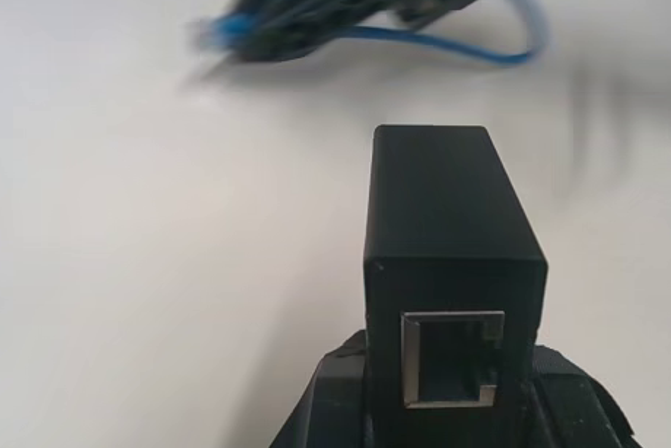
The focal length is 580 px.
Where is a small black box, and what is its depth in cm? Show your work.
Position in the image: (455, 266)
Opposite edges: (368, 349), (531, 349)
Span in the image = 531 - 368 = 163 px
Actual span ≈ 1.9 cm
Distance from the camera = focal length · actual span / span in the image = 580 · 1.9 / 163 = 6.8 cm
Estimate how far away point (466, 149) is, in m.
0.09
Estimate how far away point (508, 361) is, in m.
0.07
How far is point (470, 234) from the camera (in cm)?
6.7
